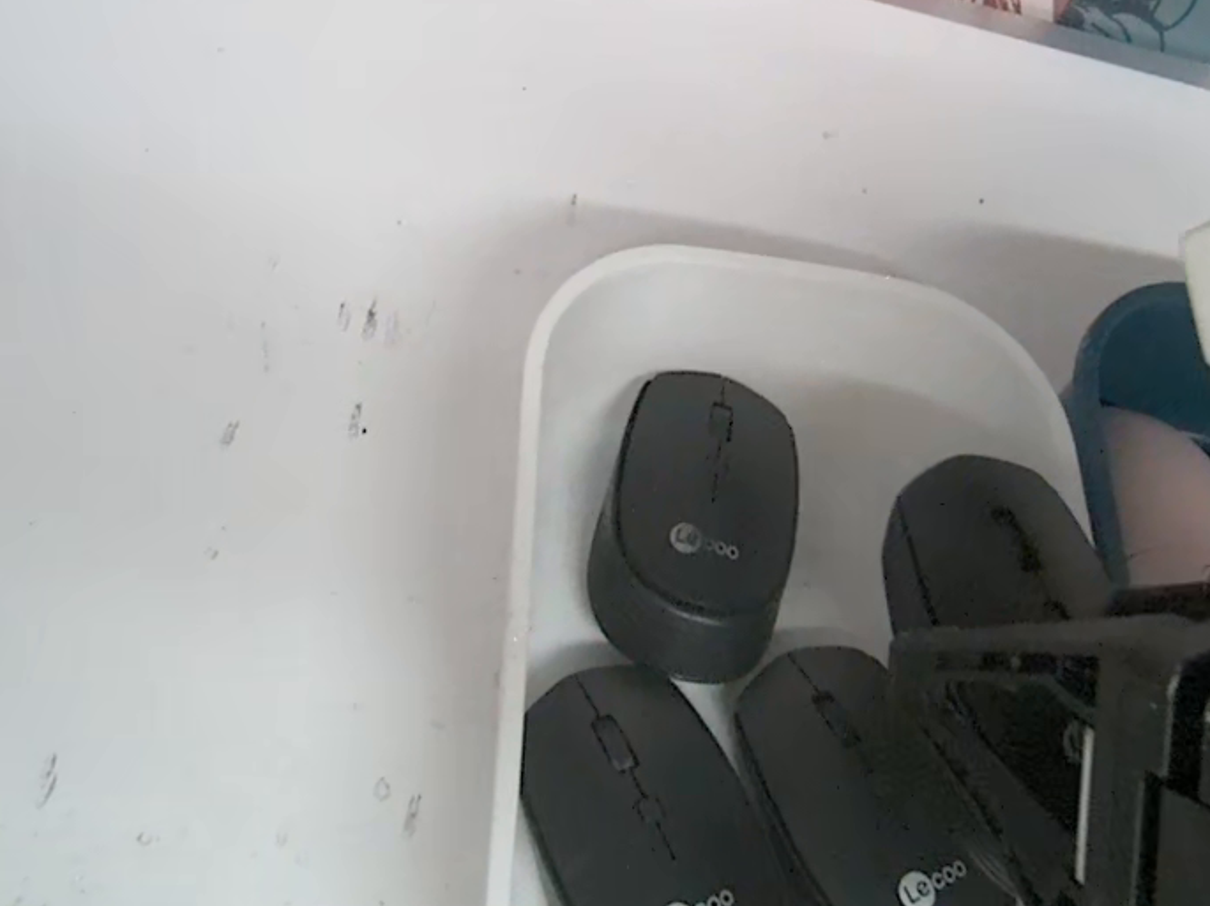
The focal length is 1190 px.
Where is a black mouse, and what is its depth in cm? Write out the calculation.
Pixel: (659, 859)
Endpoints: (549, 902), (768, 837)
Size in pixels = sqrt((768 - 549)^2 + (902 - 837)^2) = 228 px
Actual size: about 5.9 cm
Depth = focal length * actual size / size in pixels = 1190 * 5.9 / 228 = 30.8 cm
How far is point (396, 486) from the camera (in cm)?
38.0
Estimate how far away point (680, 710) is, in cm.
33.2
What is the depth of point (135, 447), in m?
0.37
